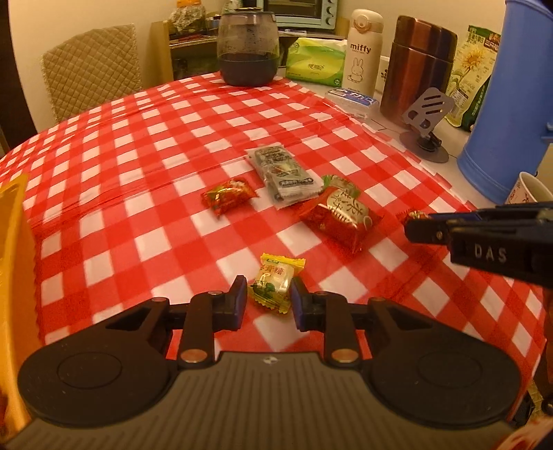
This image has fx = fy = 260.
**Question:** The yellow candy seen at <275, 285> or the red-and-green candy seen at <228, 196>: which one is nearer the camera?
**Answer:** The yellow candy.

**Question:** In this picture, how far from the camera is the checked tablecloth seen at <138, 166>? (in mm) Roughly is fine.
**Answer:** 280mm.

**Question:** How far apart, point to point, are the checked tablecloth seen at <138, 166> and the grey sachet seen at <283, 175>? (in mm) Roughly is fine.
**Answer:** 178mm.

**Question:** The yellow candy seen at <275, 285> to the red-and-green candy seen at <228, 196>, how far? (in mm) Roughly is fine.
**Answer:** 101mm.

